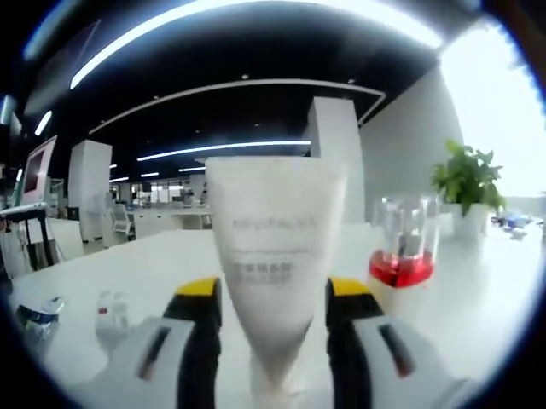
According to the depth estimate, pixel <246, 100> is 2.71 m from the camera.
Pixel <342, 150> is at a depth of 2.46 m.
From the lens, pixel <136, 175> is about 4.10 m away.
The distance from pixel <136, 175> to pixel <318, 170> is 5.72 m.
